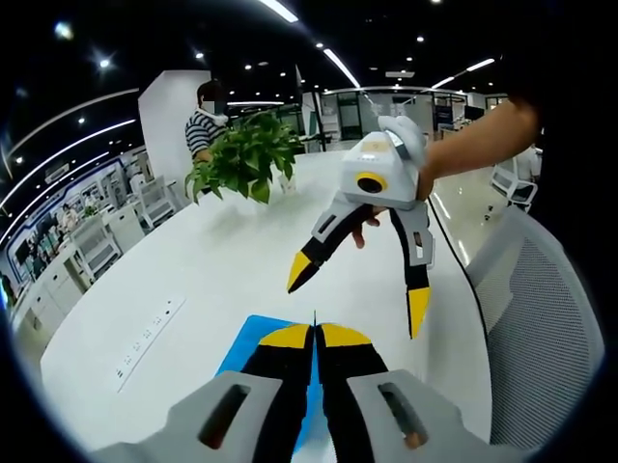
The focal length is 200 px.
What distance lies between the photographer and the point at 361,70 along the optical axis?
3992mm

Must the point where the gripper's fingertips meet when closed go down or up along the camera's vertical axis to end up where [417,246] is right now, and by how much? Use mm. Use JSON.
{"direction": "up", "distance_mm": 46}

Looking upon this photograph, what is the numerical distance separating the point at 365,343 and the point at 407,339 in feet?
0.73

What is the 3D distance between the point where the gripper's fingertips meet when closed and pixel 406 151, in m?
0.16

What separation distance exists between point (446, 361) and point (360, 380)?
25.1 centimetres

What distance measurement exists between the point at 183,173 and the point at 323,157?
2202 millimetres

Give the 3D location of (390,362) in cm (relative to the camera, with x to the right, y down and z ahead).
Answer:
(10.3, 17.3, 22.1)

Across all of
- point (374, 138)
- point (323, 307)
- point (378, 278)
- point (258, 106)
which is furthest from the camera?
point (258, 106)

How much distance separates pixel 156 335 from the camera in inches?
11.17

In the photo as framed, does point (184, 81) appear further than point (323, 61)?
No

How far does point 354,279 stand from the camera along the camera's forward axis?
372 millimetres

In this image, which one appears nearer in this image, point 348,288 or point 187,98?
point 348,288

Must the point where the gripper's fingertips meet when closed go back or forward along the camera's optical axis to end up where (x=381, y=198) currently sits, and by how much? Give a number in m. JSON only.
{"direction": "forward", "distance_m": 0.069}

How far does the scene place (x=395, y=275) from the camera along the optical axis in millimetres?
359

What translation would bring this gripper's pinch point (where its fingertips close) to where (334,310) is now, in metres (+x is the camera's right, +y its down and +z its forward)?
(0.031, 0.067, 0.202)

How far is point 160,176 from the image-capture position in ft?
6.79

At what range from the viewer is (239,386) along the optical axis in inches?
1.99

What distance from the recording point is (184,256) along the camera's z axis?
53.5 cm

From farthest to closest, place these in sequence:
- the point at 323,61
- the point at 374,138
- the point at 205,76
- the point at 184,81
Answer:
1. the point at 323,61
2. the point at 205,76
3. the point at 184,81
4. the point at 374,138

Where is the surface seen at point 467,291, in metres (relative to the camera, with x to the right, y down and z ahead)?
(0.277, 0.105, 0.280)

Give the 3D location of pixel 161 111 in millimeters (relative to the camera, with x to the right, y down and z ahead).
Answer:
(-2289, -1837, 2017)

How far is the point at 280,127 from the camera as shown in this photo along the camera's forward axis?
1.939ft

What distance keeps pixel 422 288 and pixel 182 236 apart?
2.530 feet

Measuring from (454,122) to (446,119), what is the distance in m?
0.29

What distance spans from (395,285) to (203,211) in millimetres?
856

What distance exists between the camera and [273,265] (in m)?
0.44

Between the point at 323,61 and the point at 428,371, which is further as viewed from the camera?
the point at 323,61
